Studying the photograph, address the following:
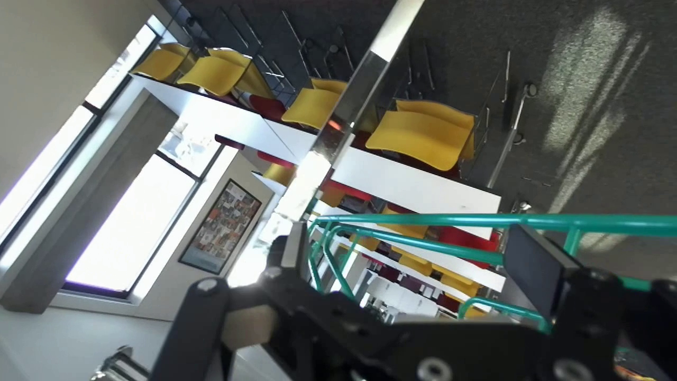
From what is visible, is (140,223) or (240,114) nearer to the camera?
(240,114)

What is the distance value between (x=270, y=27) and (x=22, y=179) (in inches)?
95.42

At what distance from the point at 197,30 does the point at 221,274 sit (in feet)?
11.307

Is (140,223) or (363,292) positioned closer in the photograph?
(140,223)

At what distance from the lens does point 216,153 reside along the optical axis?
15.864 feet

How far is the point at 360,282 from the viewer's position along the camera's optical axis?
32.255 ft

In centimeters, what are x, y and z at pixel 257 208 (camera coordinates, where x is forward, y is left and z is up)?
(568.1, 118.9, -28.6)

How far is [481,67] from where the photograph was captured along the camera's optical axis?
2.074 m

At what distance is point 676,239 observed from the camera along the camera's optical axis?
2671 mm

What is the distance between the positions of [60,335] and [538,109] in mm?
3903

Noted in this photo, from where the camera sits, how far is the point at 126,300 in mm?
4135

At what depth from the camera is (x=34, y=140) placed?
286.5 centimetres

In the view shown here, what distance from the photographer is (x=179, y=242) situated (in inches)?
175.20

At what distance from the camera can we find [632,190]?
2390 millimetres

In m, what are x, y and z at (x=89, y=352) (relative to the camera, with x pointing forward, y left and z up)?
(2.887, 1.943, -1.292)

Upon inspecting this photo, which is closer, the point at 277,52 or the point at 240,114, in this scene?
the point at 240,114

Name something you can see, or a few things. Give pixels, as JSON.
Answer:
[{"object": "slim green plastic hanger", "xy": [476, 219]}, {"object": "upright chrome post", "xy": [365, 79]}]

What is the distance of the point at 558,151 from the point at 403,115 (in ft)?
4.039
